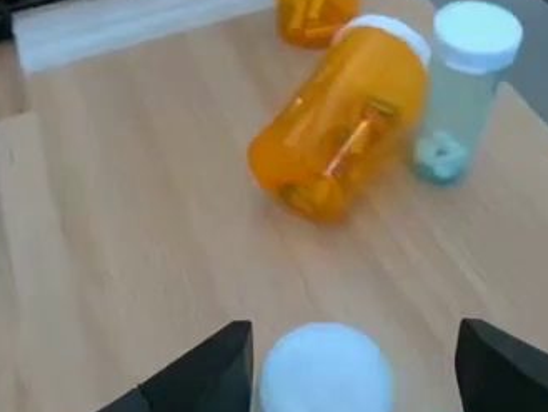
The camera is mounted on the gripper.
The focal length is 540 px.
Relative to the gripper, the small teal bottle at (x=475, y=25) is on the right.
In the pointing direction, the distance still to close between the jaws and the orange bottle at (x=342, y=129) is 9.2 cm.
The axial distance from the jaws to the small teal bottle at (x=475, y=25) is 7.9 cm.
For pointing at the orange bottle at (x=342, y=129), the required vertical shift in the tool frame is up.
